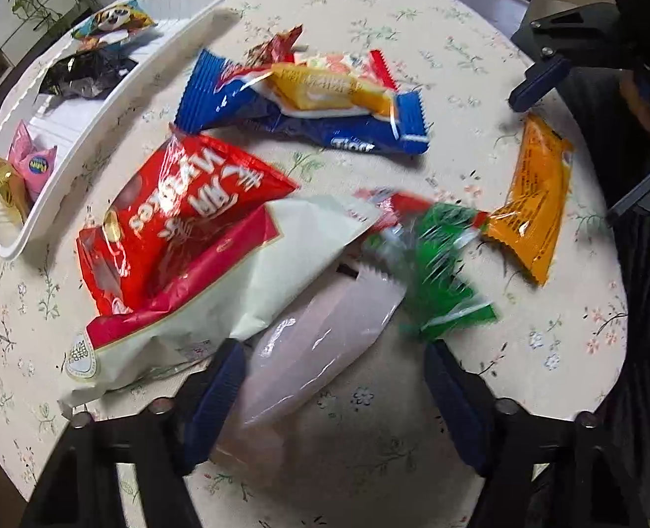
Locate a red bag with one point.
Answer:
(184,206)

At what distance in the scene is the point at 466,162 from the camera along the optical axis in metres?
0.138

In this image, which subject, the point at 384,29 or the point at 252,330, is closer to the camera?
the point at 252,330

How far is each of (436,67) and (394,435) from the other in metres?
0.209

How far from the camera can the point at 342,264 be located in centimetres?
12.0

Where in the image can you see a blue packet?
[304, 130]

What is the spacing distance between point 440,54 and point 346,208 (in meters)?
0.147

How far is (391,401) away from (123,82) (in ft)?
0.791

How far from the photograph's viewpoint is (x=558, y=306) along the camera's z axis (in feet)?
0.394

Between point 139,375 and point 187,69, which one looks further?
point 187,69

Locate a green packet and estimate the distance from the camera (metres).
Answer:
(436, 264), 0.109 metres

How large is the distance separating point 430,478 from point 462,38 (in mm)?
283

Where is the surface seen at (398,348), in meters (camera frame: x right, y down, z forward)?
(0.030, 0.034, 0.119)

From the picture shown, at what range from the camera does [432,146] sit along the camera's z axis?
0.461ft

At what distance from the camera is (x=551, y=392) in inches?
4.28

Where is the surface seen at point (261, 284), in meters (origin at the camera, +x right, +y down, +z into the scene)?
(-0.023, 0.007, 0.111)

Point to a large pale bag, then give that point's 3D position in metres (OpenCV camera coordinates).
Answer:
(254, 285), at (-0.026, 0.008, 0.111)

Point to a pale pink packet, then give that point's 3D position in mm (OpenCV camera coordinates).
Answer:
(323, 338), at (-1, 27, 109)

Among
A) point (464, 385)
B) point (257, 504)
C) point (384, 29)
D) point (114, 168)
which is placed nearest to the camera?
point (464, 385)

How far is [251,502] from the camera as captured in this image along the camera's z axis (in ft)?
0.333

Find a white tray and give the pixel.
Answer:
(179, 13)

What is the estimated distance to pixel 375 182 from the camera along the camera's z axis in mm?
135

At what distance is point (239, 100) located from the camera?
12.1 centimetres
